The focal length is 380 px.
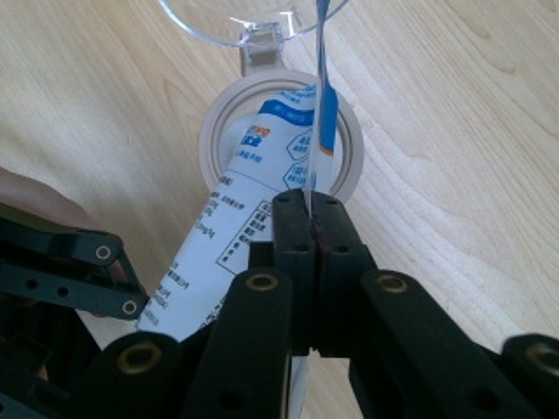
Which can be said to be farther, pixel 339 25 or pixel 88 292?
pixel 339 25

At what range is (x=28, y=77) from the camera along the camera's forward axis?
266 millimetres

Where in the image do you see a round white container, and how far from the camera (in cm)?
(219, 123), 17.9 cm

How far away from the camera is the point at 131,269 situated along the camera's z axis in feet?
0.465

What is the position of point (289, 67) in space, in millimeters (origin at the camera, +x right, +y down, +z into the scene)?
(7, -105, 279)

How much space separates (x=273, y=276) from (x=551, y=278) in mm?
288

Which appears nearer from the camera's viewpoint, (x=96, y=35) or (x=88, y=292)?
(x=88, y=292)

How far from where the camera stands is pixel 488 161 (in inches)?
11.14

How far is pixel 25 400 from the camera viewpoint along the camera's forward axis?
0.435 feet

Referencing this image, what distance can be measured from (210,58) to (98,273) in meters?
0.193

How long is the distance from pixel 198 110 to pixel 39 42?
12.5 centimetres

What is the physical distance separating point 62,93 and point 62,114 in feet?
0.050

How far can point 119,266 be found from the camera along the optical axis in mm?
142

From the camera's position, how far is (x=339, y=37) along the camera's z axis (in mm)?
283

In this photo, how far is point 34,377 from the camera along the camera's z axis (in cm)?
14.7

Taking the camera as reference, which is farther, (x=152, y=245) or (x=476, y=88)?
(x=476, y=88)

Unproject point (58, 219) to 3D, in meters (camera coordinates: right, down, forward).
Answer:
(-0.099, 0.004, 0.168)

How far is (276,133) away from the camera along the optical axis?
139 millimetres
